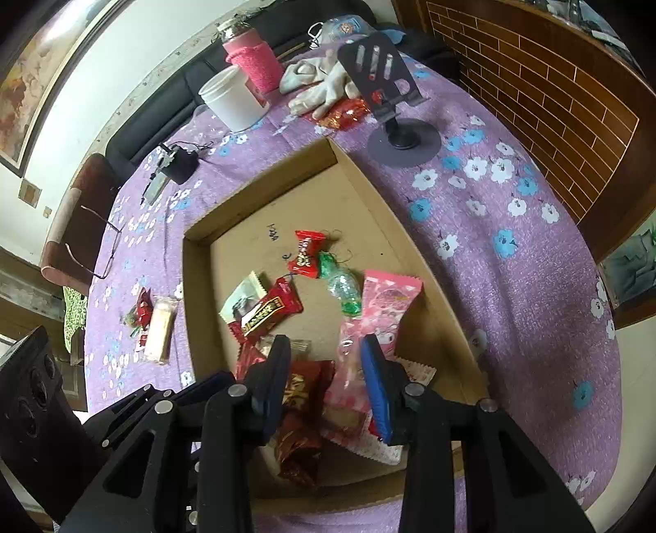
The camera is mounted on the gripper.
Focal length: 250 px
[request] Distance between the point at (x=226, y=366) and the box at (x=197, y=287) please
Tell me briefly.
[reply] approx 0.093 meters
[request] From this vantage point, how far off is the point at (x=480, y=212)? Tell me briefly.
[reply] Estimated at 0.180 meters.
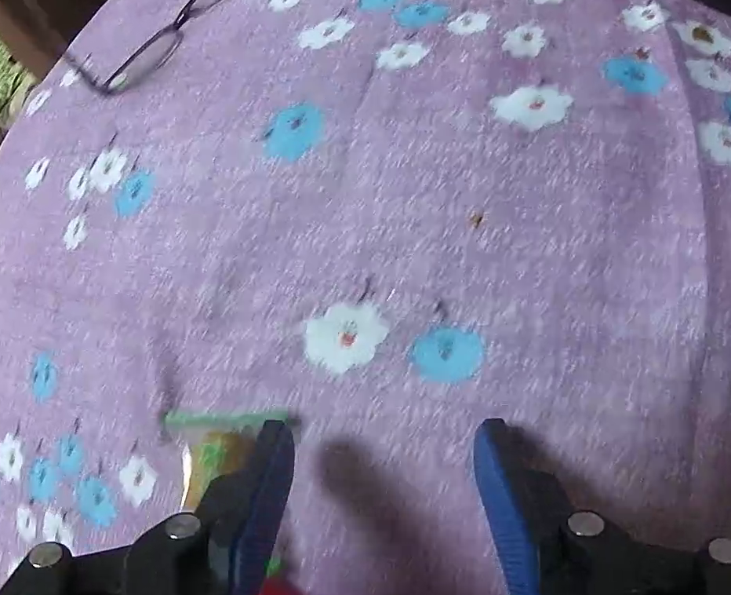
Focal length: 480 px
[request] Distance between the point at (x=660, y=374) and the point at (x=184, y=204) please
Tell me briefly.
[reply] approx 0.181 meters
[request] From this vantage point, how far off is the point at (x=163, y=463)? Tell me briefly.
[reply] Estimated at 0.152 meters.
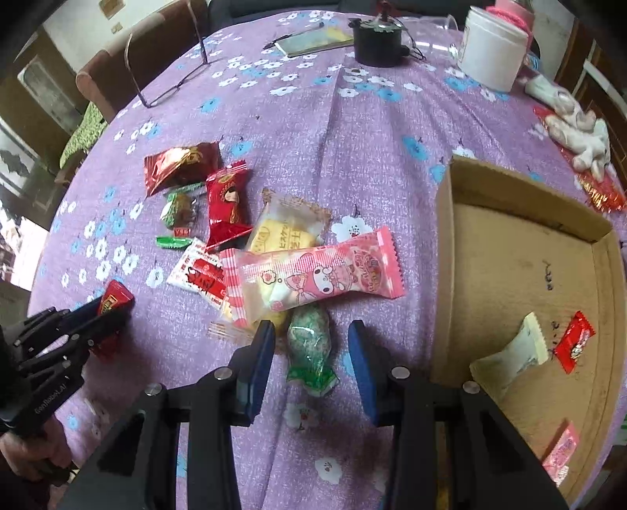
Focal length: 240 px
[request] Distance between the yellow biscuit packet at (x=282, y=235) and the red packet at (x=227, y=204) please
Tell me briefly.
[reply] approx 0.045 meters
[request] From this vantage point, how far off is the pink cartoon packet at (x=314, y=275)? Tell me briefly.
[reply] Estimated at 0.117 meters.
